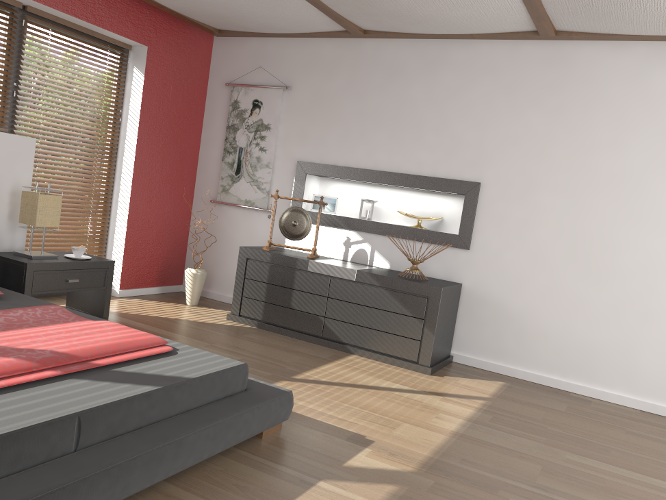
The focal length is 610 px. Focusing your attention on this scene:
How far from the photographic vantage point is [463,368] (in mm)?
4461

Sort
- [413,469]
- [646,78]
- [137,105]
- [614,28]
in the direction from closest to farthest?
[413,469], [614,28], [646,78], [137,105]

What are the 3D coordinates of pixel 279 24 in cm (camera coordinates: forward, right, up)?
(462, -41, 171)

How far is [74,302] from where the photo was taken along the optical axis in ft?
14.7

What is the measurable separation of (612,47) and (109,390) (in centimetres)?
384

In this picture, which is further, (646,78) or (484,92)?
(484,92)

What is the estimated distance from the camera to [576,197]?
4249 mm

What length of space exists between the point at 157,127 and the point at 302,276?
6.23ft

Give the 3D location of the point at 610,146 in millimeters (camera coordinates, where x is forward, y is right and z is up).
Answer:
(4150, 1890, 700)

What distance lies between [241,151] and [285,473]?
367 cm

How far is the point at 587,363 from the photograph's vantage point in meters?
4.22

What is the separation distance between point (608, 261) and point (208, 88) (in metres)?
3.78

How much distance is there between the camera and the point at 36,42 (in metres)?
4.38

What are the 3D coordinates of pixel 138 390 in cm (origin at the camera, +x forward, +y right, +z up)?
(215, -69, -50)

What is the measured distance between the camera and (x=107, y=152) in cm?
504

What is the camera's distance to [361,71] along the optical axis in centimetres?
499

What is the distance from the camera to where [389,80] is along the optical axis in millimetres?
4881

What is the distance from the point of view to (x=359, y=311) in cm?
440

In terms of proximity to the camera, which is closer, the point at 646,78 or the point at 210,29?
the point at 646,78

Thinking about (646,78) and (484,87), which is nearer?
(646,78)

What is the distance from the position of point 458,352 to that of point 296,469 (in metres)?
2.48

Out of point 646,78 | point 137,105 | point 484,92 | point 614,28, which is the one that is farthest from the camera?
point 137,105

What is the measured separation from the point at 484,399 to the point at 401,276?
109cm
